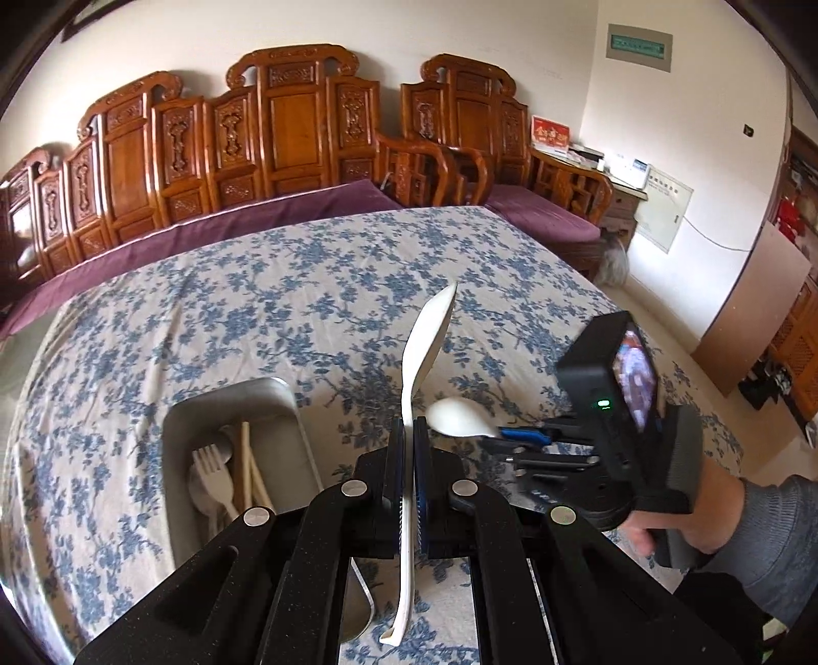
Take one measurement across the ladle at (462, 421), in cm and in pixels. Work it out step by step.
Physical size ≈ 3.5 cm
Edge pixels: (462, 397), (462, 437)
Size in pixels = 437 - 397 = 40 px
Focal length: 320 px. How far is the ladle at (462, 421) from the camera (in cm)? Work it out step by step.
Depth = focal length · physical size / size in pixels = 320 · 3.5 / 40 = 28.0 cm
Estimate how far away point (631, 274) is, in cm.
152.5
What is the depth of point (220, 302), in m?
0.393
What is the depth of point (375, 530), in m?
0.069
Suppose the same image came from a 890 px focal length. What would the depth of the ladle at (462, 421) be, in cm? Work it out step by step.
Depth = focal length · physical size / size in pixels = 890 · 3.5 / 40 = 77.9 cm
